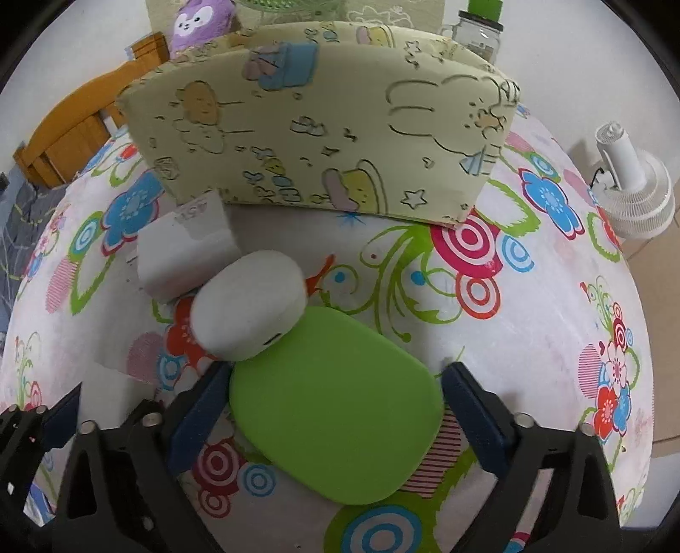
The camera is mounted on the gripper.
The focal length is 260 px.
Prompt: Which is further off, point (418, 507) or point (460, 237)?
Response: point (460, 237)

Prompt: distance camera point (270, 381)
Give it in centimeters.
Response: around 10.4 cm

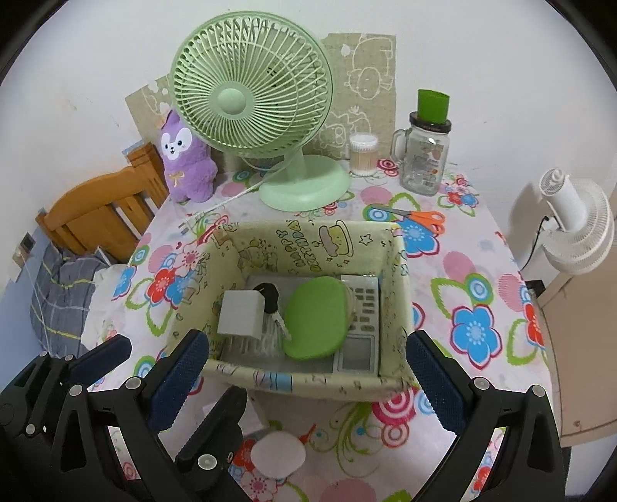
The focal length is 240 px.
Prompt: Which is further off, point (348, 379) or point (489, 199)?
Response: point (489, 199)

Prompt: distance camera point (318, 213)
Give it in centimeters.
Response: around 38.7 cm

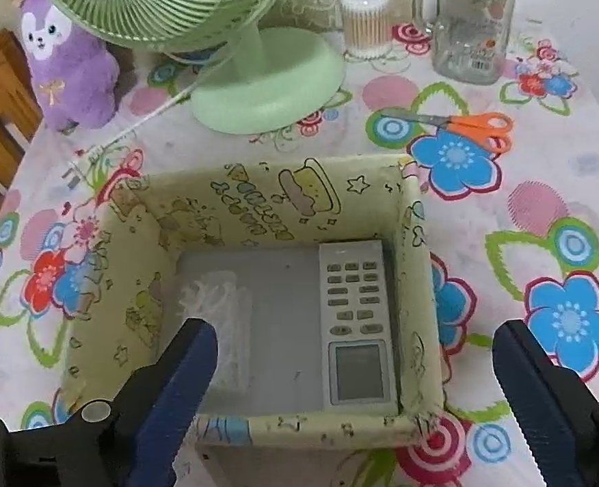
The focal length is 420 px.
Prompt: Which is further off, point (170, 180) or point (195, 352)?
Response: point (170, 180)

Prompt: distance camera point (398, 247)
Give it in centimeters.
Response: around 24.8 cm

